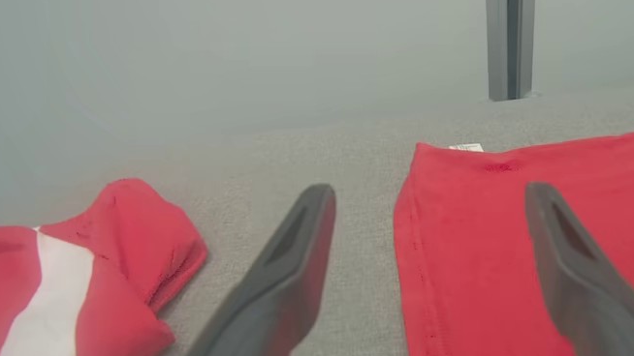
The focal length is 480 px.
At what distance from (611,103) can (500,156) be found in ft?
0.479

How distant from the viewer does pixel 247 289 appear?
0.083m

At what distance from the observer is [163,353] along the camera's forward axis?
25.7 centimetres

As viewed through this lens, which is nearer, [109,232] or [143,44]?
[109,232]

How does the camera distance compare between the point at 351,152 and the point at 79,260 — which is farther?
the point at 351,152

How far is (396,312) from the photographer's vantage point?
0.237 m

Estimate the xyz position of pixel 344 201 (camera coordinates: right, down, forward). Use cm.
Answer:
(1.9, 1.6, 32.8)

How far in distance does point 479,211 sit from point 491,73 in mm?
478

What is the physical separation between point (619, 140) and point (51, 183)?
34.35 inches

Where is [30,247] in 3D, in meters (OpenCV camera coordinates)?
(-0.175, 0.043, 0.347)

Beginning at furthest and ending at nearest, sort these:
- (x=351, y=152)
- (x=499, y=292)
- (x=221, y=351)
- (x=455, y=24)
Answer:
(x=455, y=24), (x=351, y=152), (x=499, y=292), (x=221, y=351)

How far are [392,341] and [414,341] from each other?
0.038ft

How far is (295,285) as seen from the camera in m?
0.083

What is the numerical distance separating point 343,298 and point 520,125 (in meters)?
0.220

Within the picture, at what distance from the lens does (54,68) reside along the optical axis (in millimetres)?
776

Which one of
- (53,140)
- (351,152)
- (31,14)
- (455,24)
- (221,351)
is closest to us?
(221,351)

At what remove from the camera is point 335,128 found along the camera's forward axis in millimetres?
441

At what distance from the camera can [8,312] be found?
0.936 ft

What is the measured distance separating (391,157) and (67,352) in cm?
22.9

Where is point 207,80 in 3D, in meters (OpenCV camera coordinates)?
(-0.155, -0.144, 0.754)

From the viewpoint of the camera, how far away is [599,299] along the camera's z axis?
0.214 ft

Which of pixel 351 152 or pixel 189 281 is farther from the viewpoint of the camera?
pixel 351 152

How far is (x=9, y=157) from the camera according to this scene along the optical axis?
87.7 centimetres
